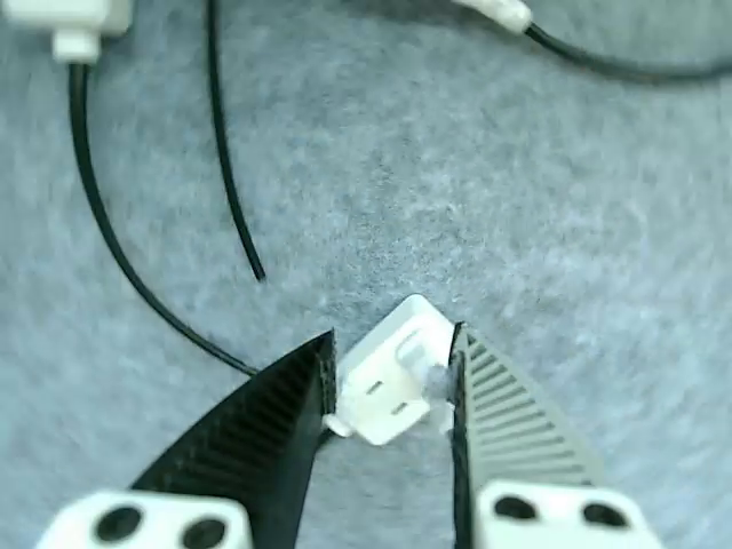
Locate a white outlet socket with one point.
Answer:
(392, 387)

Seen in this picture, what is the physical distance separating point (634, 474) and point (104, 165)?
0.226 m

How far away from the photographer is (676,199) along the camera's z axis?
6.70 inches

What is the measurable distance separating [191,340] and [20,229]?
0.066 metres

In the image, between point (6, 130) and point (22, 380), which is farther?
point (22, 380)

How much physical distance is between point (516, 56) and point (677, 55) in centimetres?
4.9

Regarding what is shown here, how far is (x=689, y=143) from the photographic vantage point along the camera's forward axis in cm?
16.4

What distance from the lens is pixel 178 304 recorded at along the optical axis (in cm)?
18.1

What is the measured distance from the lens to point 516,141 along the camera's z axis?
0.163 m

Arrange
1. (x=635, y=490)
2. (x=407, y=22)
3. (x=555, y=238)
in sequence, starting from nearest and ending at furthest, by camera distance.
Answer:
(x=407, y=22), (x=555, y=238), (x=635, y=490)

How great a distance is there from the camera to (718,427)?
200mm

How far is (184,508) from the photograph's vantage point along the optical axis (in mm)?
73

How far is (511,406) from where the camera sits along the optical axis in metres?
0.099

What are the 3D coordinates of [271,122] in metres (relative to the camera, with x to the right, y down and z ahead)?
(-0.029, -0.047, 0.160)

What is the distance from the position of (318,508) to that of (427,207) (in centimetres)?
13.1

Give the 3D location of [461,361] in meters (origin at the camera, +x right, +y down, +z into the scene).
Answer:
(0.022, 0.020, 0.117)

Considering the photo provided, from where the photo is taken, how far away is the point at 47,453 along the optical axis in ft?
0.659

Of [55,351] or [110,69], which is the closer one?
[110,69]
